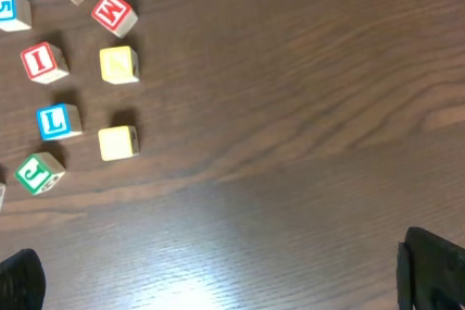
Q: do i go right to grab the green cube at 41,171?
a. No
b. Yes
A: a
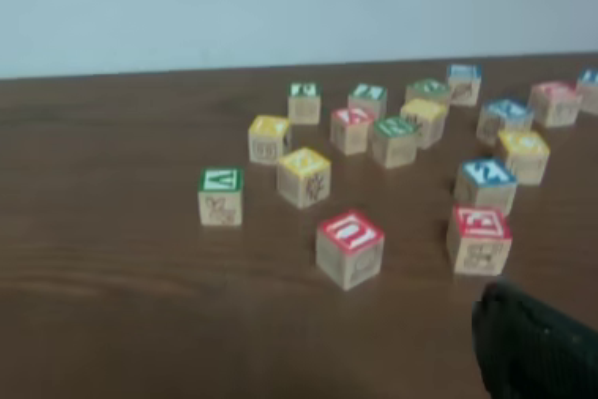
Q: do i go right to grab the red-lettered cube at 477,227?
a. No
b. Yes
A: b
